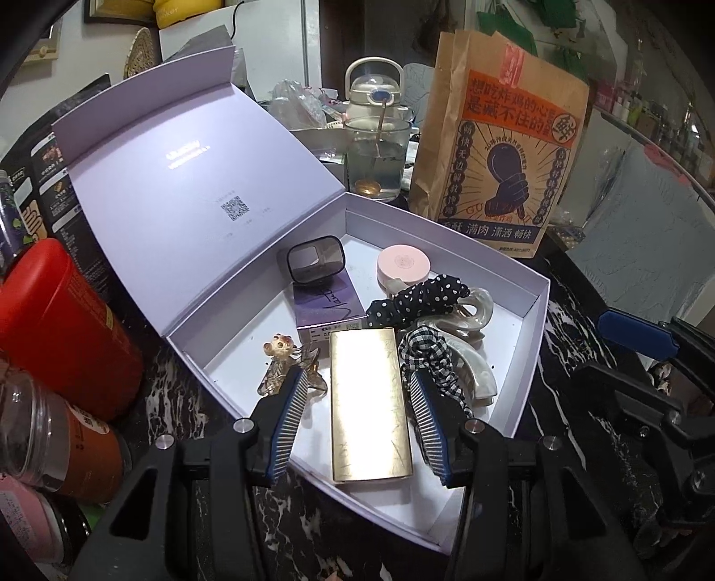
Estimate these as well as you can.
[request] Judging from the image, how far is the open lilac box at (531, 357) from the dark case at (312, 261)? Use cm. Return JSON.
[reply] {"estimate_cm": 17}
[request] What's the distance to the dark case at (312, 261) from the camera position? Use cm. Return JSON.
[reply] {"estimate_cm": 20}
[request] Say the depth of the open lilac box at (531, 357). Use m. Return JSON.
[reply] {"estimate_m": 0.16}
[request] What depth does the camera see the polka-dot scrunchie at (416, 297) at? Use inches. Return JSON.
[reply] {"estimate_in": 7}
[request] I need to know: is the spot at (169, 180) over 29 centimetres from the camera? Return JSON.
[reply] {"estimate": false}
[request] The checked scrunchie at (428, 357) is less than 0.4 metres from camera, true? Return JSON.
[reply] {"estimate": true}
